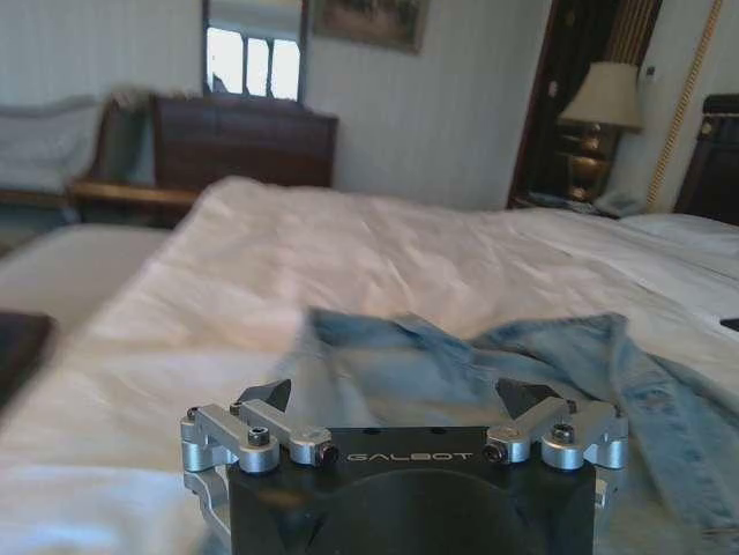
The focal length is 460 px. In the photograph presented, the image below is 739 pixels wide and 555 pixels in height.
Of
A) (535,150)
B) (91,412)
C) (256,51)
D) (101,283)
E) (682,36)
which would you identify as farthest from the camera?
(535,150)

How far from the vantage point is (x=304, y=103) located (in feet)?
11.190

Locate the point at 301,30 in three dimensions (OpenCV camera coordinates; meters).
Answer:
(-0.485, -1.785, 3.212)

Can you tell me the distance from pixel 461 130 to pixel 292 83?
4.546ft

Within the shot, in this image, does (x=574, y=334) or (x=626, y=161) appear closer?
(x=574, y=334)

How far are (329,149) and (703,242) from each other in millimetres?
2215

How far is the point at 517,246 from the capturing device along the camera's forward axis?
4.351ft

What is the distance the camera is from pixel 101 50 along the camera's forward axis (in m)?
3.061

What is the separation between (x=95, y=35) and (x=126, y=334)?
3398mm

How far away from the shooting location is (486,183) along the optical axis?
392.8 centimetres

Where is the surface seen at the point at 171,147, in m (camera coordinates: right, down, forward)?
(-1.270, -0.864, 2.899)

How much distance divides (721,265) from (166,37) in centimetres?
342.3

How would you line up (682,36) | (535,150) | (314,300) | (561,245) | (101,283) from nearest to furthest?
(314,300) → (101,283) → (561,245) → (682,36) → (535,150)

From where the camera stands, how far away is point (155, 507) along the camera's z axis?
32.5 centimetres

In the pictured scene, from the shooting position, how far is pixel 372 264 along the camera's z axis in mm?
919

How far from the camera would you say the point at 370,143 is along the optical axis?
362.5 centimetres

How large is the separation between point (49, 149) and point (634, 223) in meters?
3.119

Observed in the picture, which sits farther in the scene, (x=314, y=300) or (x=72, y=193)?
(x=72, y=193)

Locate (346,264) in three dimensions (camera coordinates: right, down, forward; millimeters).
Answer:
(-47, -37, 910)

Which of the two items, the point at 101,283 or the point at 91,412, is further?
the point at 101,283

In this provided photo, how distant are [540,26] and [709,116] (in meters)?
1.977

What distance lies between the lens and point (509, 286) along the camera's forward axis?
91.0cm

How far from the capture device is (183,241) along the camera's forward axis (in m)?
0.917
